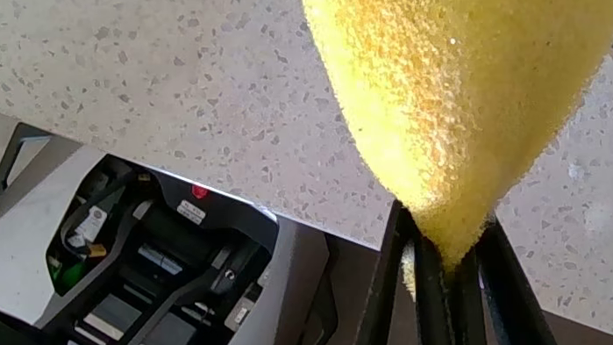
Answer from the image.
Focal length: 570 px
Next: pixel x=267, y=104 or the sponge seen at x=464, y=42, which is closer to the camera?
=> the sponge seen at x=464, y=42
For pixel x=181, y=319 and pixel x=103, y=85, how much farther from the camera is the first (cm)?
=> 82.4 cm
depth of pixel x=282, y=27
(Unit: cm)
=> 21.6 cm
